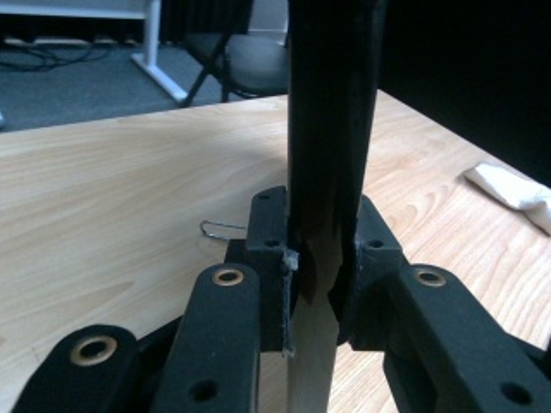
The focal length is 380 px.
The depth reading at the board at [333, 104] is 65 millimetres.
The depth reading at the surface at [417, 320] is 63 millimetres.
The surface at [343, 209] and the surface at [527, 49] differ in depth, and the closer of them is the surface at [343, 209].
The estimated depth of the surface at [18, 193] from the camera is 273 millimetres.
